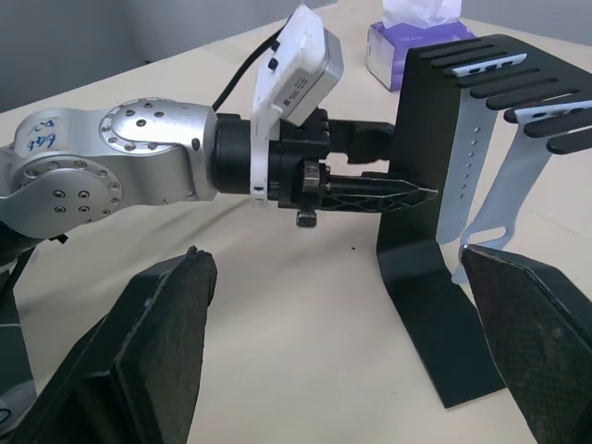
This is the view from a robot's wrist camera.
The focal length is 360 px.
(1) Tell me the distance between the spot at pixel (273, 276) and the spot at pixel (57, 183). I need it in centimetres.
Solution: 15.6 cm or so.
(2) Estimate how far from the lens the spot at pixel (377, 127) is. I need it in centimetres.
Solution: Close to 25.1 cm.
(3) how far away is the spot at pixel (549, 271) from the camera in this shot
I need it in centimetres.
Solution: The spot at pixel (549, 271) sits about 7.1 cm away.
